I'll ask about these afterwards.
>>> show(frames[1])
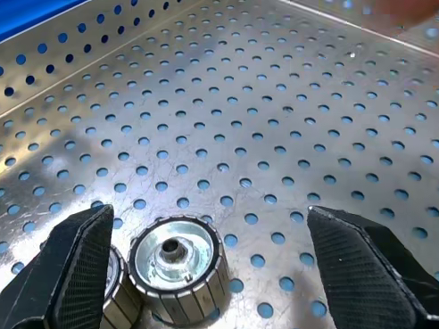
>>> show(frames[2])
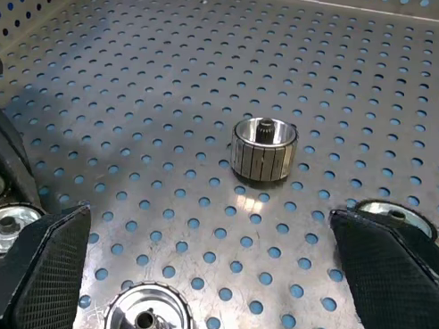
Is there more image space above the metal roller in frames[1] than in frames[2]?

Yes

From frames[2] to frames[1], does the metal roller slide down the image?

Yes

